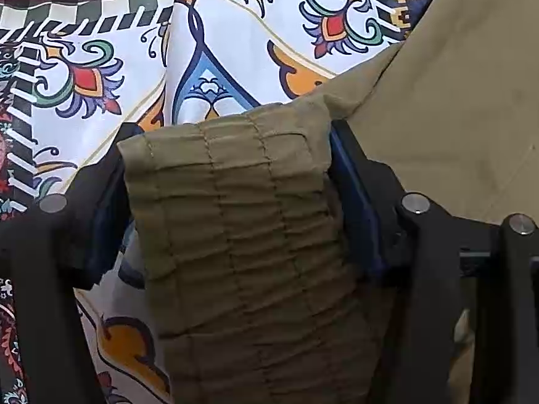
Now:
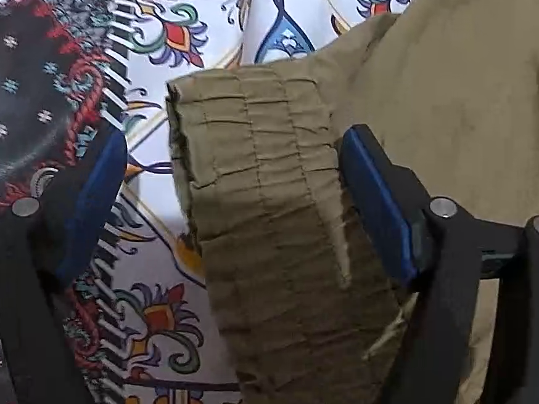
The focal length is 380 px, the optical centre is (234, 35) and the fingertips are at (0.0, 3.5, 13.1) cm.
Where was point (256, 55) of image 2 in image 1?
[174, 102]
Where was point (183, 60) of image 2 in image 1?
[97, 108]
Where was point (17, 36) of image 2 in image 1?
out of view
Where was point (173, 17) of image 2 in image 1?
[84, 57]
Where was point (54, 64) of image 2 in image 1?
out of view
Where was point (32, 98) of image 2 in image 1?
out of view
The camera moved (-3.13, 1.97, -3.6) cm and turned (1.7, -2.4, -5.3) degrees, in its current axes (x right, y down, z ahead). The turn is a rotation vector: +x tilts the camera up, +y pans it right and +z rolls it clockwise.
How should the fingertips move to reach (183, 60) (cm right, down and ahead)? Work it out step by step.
Same point in image 1: (97, 108)
Lens distortion: too large to triangulate
Estimated depth ~ 19.9 cm
Right of the camera = (x - centre x) * depth / focal length = (183 - 234) * 19.9 / 380 = -2.7 cm
Down from the camera = (y - centre y) * depth / focal length = (60 - 35) * 19.9 / 380 = 1.3 cm
From the fingertips = (right, down, depth) - fingertips = (-2.7, 1.3, 19.9) - (0.0, 3.5, 13.1) = (-2.7, -2.2, 6.8) cm
Between the fingers? no
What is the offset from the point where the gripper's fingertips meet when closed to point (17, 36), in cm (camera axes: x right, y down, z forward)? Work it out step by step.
Same point in image 1: out of view, so can't triangulate
Estimated depth ~ 17.4 cm
Right of the camera ~ -11.2 cm
Down from the camera ~ 0.1 cm
From the fingertips = (right, down, depth) - fingertips = (-11.2, 0.1, 17.4) - (0.0, 3.5, 13.1) = (-11.2, -3.4, 4.3) cm
Between the fingers? no
